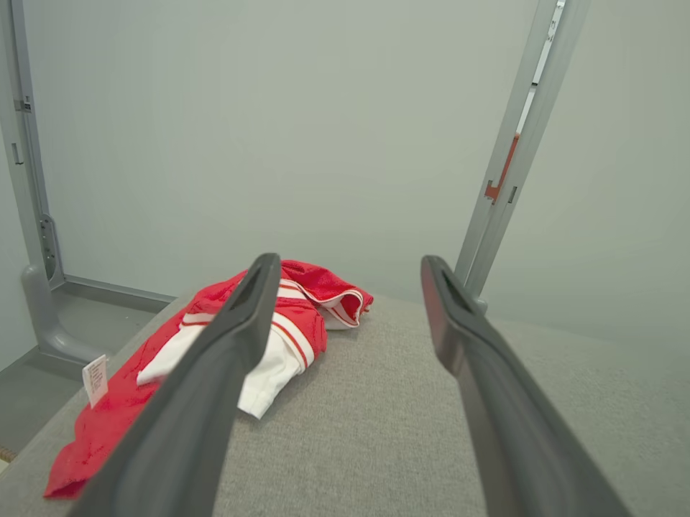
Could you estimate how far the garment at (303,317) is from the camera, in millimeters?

330 mm

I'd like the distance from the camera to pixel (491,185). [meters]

0.701 m

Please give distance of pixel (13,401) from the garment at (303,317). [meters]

0.739 m

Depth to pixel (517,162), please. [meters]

0.676 m

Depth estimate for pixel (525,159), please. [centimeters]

67.2 cm

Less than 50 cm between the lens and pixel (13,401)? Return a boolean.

false

